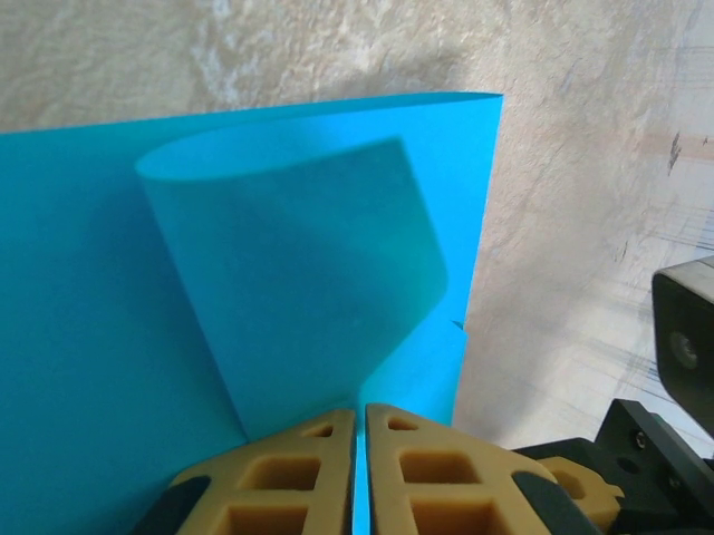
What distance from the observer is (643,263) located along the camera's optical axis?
0.296 m

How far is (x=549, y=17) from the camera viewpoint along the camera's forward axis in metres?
0.104

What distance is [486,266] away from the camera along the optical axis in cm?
12.1

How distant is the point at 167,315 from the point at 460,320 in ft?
0.232

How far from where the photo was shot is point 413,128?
0.073m

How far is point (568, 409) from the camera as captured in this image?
0.261m

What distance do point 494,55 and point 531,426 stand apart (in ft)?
0.590

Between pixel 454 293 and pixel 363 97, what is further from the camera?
pixel 454 293

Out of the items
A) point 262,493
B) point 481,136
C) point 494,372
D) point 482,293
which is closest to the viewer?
point 262,493

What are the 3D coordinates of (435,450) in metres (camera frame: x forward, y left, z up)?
(0.071, -0.014, -0.031)

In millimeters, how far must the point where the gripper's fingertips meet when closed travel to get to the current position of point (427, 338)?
25

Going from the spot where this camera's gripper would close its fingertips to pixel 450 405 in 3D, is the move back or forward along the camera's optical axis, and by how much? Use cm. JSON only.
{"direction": "forward", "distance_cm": 2.4}

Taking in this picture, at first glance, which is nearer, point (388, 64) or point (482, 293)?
point (388, 64)

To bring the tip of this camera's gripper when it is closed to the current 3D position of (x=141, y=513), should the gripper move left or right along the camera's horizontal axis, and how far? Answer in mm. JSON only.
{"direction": "left", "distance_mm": 32}

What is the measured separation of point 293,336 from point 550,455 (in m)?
0.105

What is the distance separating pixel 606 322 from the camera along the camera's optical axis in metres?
0.264

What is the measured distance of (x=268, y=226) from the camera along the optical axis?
6.1cm

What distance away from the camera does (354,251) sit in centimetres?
7.4

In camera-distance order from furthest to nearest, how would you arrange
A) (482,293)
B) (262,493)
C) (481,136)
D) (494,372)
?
(494,372)
(482,293)
(481,136)
(262,493)

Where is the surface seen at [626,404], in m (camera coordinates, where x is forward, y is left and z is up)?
(0.147, -0.093, -0.047)

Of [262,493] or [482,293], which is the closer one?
[262,493]

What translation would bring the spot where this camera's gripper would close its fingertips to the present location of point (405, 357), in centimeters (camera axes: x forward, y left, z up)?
(0.2, -1.1, 1.4)

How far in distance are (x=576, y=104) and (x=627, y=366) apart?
13.89 inches

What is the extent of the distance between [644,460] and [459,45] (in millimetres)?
134

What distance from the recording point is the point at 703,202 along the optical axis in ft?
1.423

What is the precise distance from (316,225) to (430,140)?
2.7 centimetres

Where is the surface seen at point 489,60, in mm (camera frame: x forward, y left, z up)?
(91, -29, 43)
